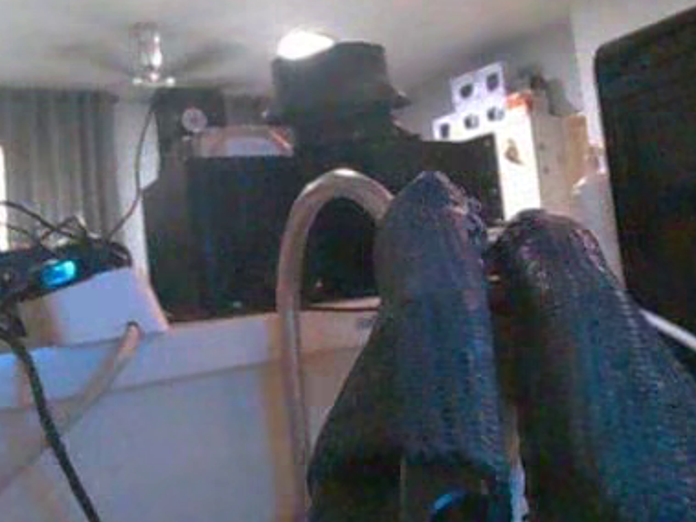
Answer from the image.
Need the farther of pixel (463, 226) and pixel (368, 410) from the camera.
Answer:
pixel (463, 226)
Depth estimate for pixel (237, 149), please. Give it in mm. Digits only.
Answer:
719
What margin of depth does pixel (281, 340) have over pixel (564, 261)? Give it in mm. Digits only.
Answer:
490
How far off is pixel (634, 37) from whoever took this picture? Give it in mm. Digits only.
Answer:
595
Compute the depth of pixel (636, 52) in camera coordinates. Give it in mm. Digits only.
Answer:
595
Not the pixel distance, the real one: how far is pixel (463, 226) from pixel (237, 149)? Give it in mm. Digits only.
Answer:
649
